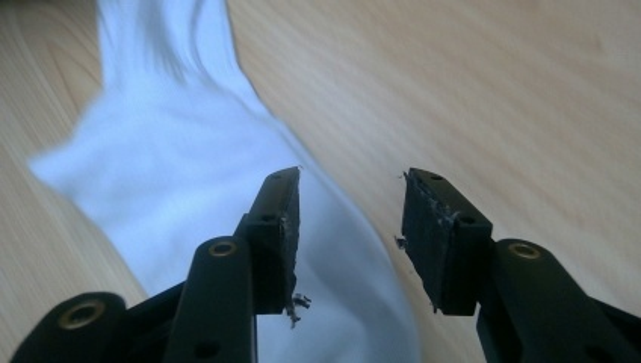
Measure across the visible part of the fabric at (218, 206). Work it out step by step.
Real size ≈ 9.4 cm
Edge pixels: (128, 266), (305, 149)
Apparent size = √((305 - 128)² + (266 - 149)²) = 212 px
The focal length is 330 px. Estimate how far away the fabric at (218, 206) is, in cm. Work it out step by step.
Depth = focal length · real size / apparent size = 330 · 9.4 / 212 = 14.6 cm
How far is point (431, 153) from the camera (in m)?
0.160
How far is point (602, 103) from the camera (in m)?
0.169
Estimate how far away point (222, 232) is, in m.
0.145
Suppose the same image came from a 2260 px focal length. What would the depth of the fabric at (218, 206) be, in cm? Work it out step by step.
Depth = focal length · real size / apparent size = 2260 · 9.4 / 212 = 100.2 cm
